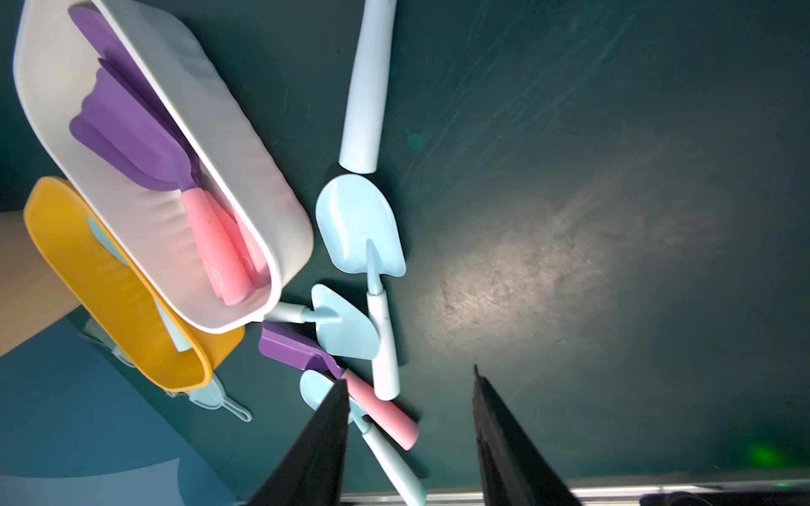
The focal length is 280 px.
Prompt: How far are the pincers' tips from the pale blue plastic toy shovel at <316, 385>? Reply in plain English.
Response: 28 centimetres in a straight line.

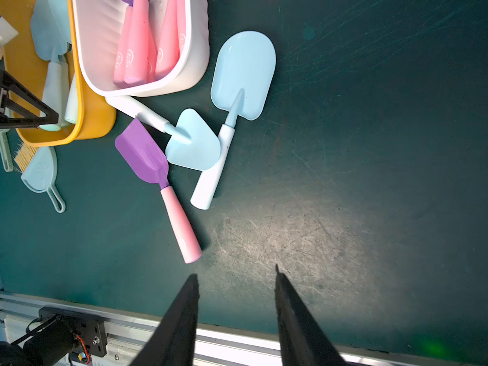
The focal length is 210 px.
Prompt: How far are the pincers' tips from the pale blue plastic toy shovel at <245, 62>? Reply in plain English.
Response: 22 centimetres in a straight line.

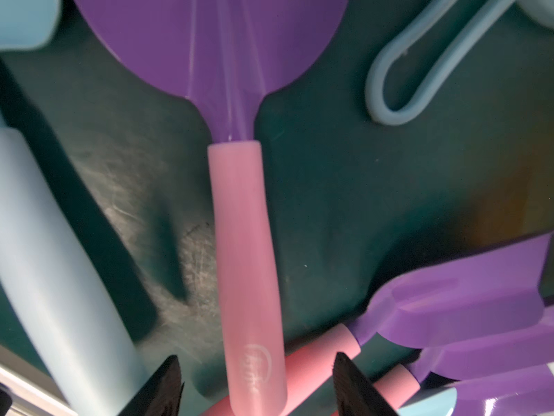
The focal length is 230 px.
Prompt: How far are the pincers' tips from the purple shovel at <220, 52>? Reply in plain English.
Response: 10 centimetres in a straight line.

